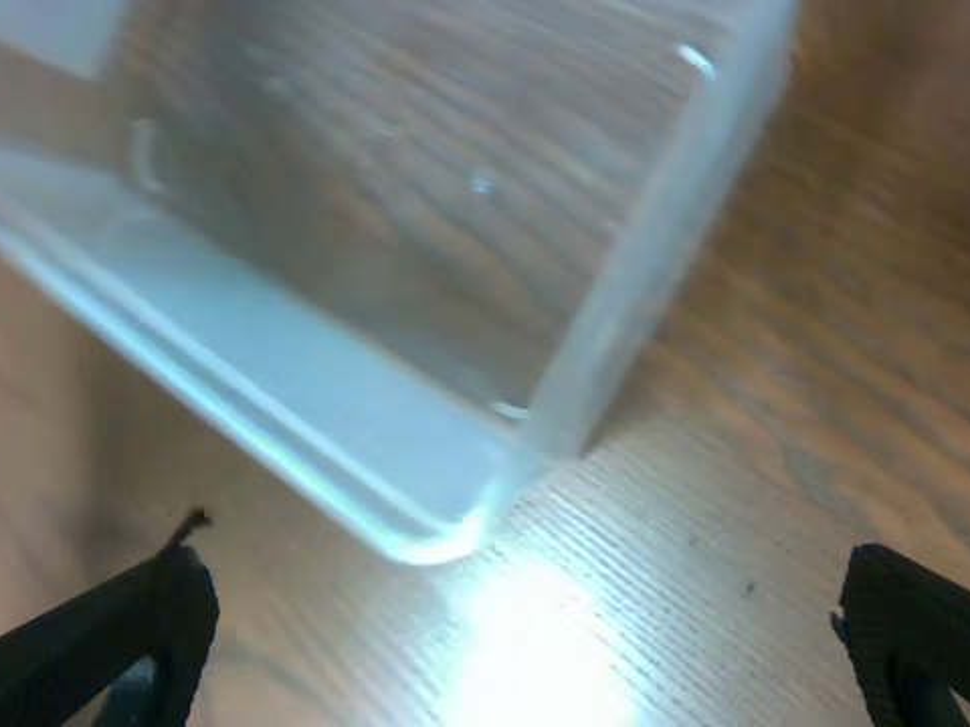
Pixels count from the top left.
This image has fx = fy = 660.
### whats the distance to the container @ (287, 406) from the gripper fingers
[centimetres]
11.9 cm

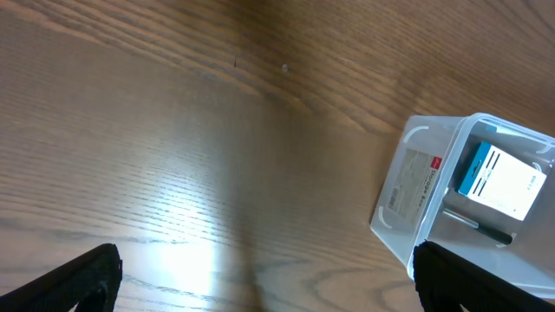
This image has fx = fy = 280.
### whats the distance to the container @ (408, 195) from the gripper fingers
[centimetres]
27.5 cm

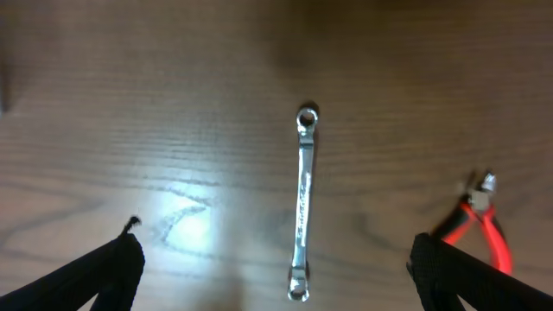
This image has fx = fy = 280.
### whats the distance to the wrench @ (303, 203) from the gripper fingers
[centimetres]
13.1 cm

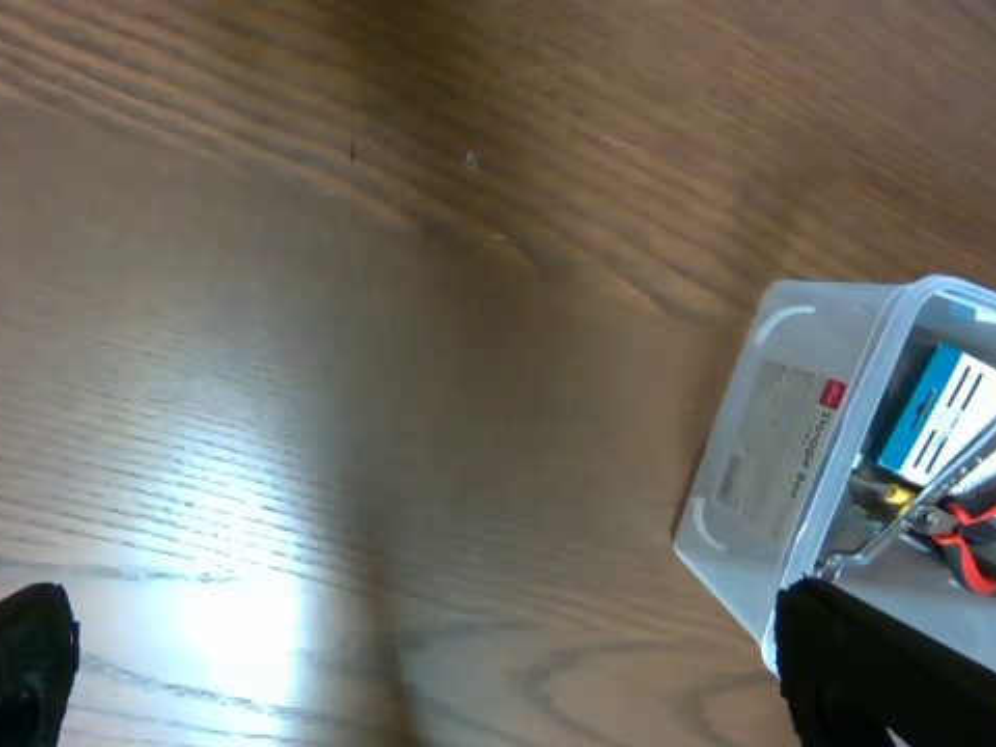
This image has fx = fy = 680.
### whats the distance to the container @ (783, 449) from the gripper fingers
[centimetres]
26.5 cm

